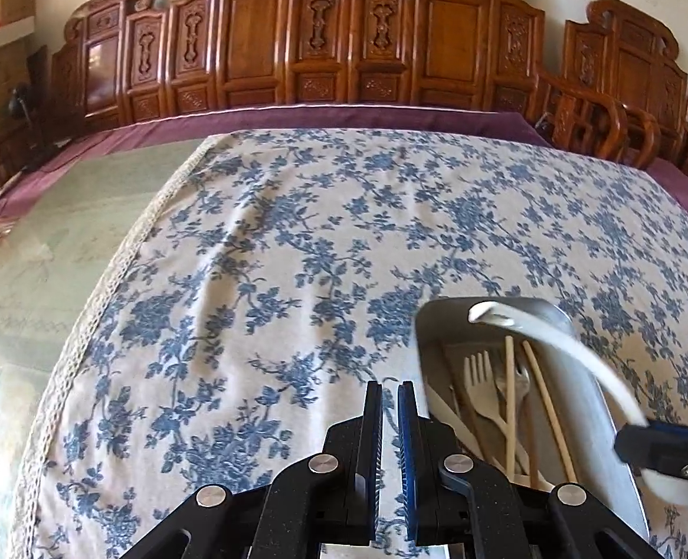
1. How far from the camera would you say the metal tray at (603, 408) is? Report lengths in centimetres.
17.5 centimetres
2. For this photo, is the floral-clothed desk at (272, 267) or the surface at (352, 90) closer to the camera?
the floral-clothed desk at (272, 267)
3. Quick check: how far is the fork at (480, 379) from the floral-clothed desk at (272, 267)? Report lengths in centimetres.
22.1 centimetres
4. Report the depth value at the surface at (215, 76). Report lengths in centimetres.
114.4 centimetres
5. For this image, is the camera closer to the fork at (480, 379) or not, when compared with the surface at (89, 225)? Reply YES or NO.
YES
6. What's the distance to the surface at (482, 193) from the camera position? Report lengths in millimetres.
468 millimetres
